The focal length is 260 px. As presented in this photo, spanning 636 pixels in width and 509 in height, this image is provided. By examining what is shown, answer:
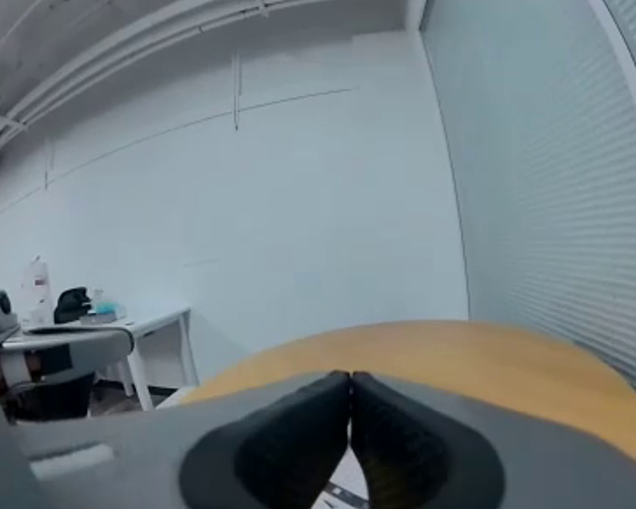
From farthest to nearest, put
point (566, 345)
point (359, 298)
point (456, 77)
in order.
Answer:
point (359, 298) > point (456, 77) > point (566, 345)

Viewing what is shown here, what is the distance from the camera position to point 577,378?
0.354 m

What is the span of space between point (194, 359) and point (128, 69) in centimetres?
282.7

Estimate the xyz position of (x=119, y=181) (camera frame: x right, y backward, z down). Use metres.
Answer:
(-1.763, -2.036, -0.625)

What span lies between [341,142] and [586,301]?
1594 mm

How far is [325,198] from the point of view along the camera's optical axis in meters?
1.707

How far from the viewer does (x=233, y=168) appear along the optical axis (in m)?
1.838

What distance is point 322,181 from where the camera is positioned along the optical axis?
1713 millimetres

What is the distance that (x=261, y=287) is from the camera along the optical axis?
5.929 ft

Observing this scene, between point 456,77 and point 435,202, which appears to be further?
point 435,202

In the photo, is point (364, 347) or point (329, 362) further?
point (364, 347)

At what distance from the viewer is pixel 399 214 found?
159.3cm

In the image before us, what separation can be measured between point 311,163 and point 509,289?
1391mm

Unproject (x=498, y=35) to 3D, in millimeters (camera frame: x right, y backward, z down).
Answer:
(604, -617, -762)

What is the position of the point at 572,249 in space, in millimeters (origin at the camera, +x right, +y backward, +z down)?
(677, -520, -9)

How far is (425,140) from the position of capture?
60.76 inches

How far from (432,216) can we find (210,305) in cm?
165.5

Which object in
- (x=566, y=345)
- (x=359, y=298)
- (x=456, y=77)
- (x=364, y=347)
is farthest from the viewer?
(x=359, y=298)

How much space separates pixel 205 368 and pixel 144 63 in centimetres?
283.1

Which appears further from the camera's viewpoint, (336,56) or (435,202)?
(336,56)

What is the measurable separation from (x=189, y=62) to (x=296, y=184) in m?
1.590

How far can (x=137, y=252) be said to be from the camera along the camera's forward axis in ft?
6.562

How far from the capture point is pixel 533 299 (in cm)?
72.1
